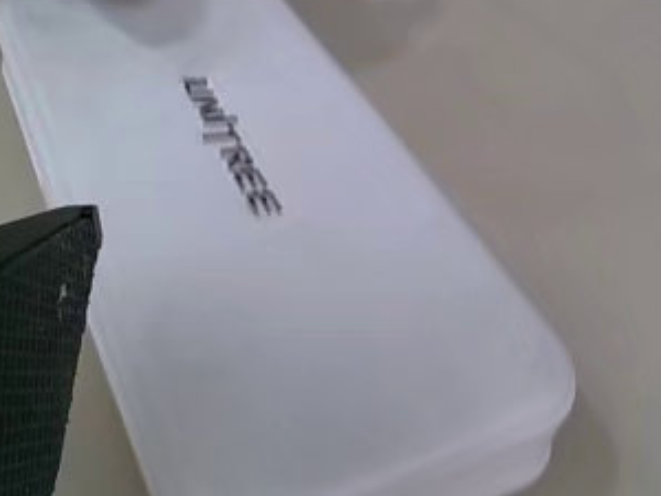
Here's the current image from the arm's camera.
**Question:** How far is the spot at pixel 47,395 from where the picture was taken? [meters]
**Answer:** 0.085m

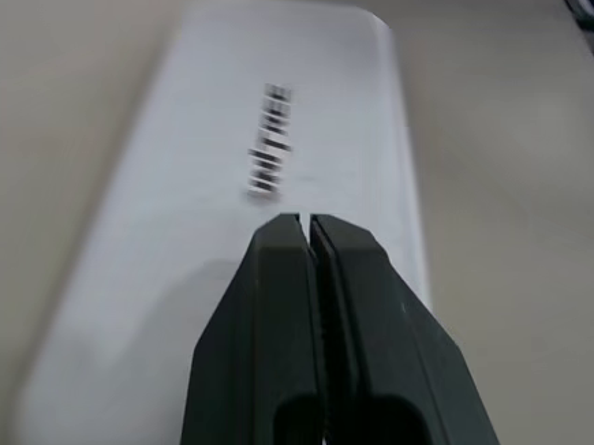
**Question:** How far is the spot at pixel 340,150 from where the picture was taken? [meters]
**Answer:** 0.140m

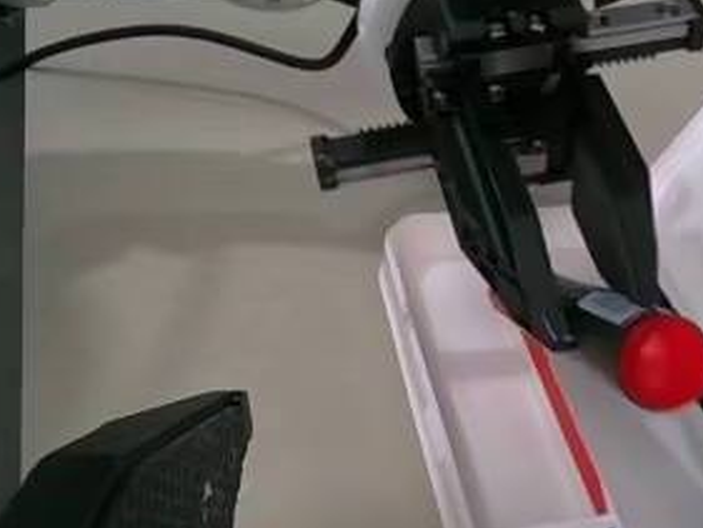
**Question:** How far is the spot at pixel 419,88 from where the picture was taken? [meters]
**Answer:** 0.259m

